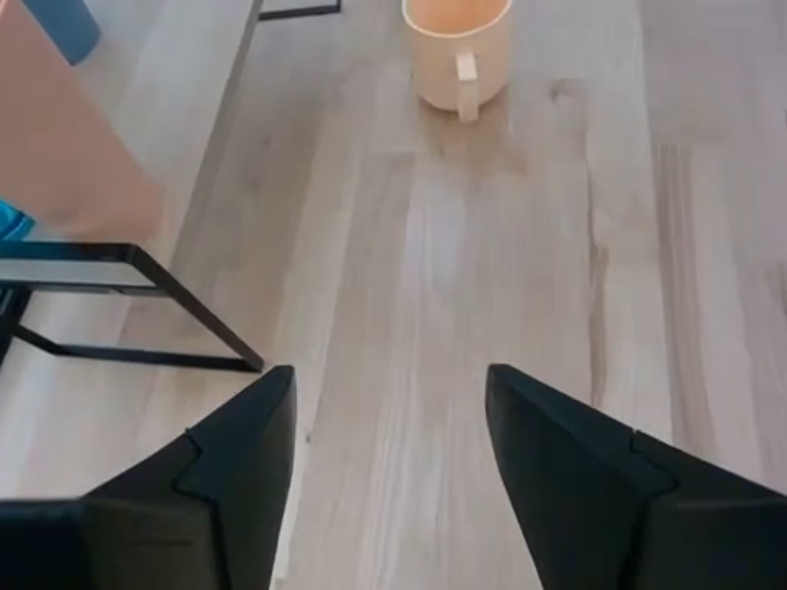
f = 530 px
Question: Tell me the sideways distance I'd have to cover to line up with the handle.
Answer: 80 millimeters to the right to line up with the handle.

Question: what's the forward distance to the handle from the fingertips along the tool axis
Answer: 341 millimeters or so.

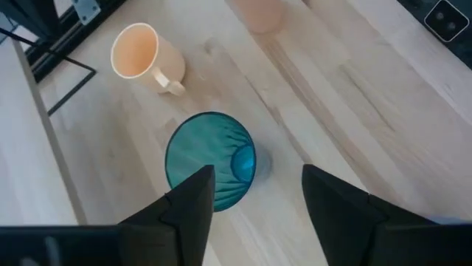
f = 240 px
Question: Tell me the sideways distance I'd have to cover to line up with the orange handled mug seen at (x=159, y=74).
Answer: 124 millimeters to the left to line up with the orange handled mug seen at (x=159, y=74).

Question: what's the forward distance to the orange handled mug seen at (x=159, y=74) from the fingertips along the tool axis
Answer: 255 millimeters or so.

